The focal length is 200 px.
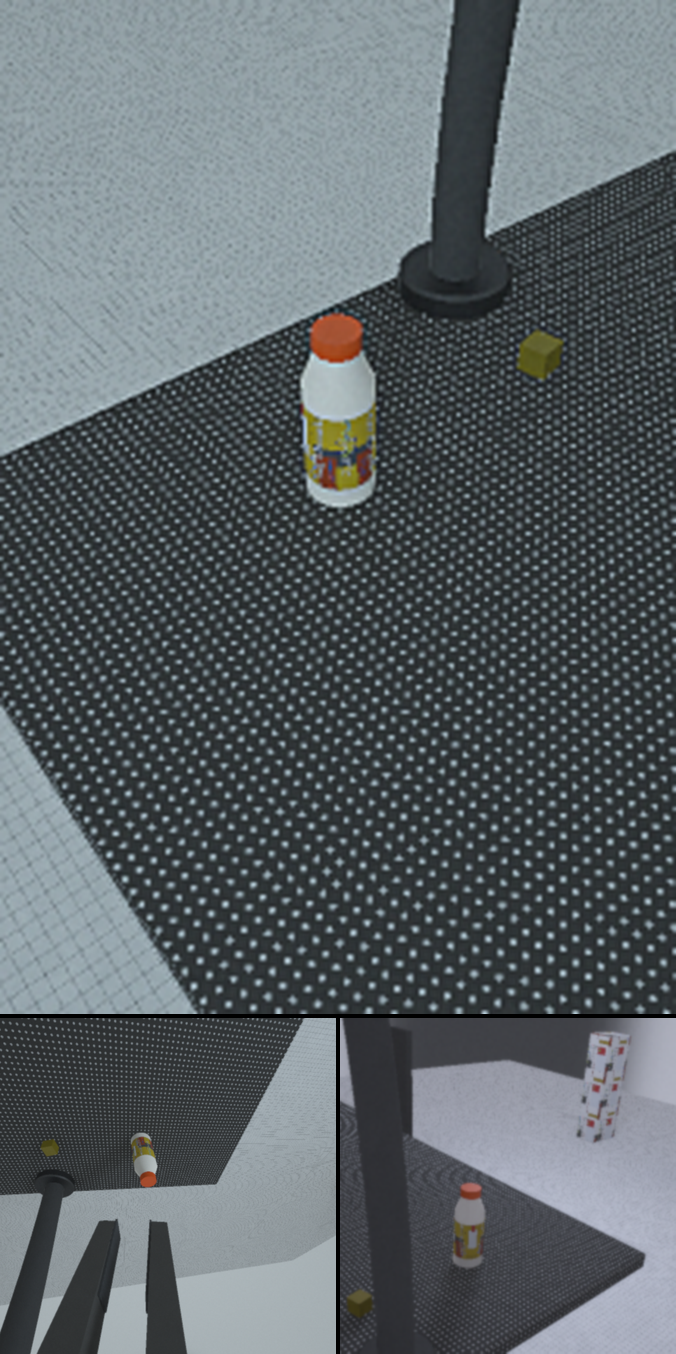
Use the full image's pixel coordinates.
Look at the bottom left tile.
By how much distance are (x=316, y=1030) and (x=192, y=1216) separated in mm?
1909

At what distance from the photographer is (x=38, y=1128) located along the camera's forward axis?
368mm

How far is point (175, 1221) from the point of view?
2486 millimetres

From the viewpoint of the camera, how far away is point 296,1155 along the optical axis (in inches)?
77.34

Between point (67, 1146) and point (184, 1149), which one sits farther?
point (184, 1149)

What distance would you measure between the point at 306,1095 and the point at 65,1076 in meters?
1.70

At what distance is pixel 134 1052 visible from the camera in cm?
31.1

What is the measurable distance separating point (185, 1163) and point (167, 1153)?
0.218 ft

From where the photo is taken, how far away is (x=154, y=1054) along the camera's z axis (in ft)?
1.05

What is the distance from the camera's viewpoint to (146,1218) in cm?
228.3

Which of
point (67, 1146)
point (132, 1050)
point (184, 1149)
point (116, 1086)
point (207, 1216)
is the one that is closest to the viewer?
point (132, 1050)

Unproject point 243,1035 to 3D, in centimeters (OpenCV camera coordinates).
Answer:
(12.3, -24.8, 33.0)

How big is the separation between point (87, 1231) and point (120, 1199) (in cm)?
69.4

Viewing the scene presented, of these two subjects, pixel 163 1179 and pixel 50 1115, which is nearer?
pixel 50 1115

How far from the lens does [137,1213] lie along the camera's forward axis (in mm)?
2176

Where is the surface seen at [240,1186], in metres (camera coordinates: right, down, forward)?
(0.791, 0.015, 2.193)

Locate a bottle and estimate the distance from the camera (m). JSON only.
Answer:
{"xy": [144, 1158], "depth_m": 0.372}

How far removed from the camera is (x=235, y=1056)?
35.2cm

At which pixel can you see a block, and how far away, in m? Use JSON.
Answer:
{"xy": [50, 1147], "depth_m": 0.380}
